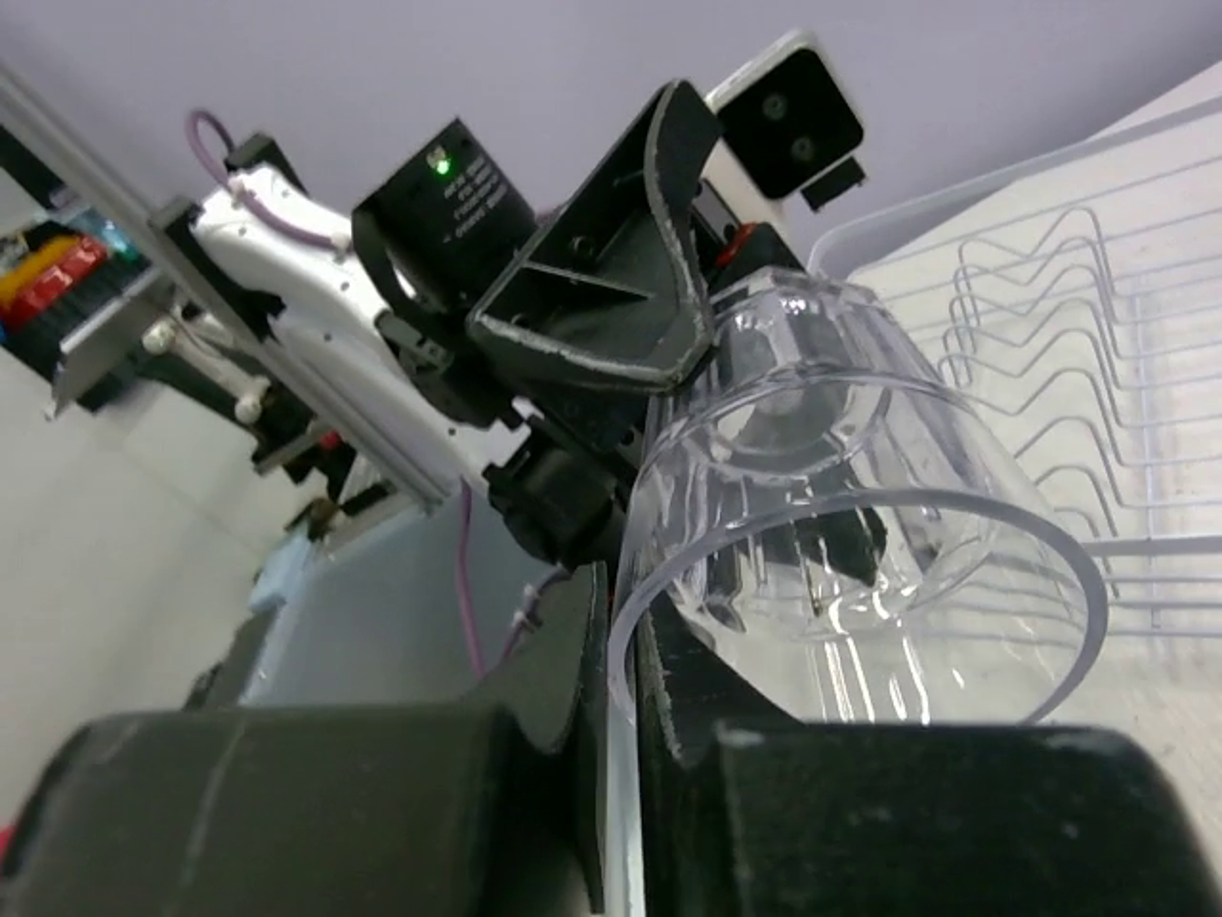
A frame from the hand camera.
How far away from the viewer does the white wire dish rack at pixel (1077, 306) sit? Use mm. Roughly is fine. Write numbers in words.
five hundred twenty-five millimetres
